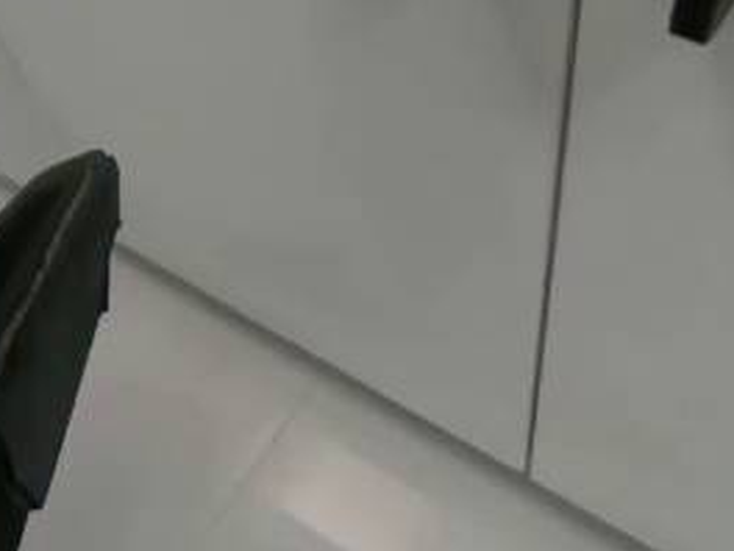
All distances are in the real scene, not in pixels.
**Find the distance between the spot at pixel (x=537, y=410) and the spot at pixel (x=585, y=274). Reply in plain English.**
The spot at pixel (x=537, y=410) and the spot at pixel (x=585, y=274) sit about 18.1 cm from each other.

**Tell me the distance from the camera to the spot at pixel (x=643, y=173). Reply in plain English.**
From the look of it, the spot at pixel (x=643, y=173) is 35.4 cm from the camera.

**Can you measure the spot at pixel (x=490, y=438) to the spot at pixel (x=599, y=349)? Reply in plain English.**
The distance from the spot at pixel (x=490, y=438) to the spot at pixel (x=599, y=349) is 21.8 cm.

**Is the spot at pixel (x=257, y=524) or the spot at pixel (x=537, y=410) the nearer one? Reply in plain English.**
The nearer to the camera, of the spot at pixel (x=257, y=524) and the spot at pixel (x=537, y=410), is the spot at pixel (x=537, y=410).

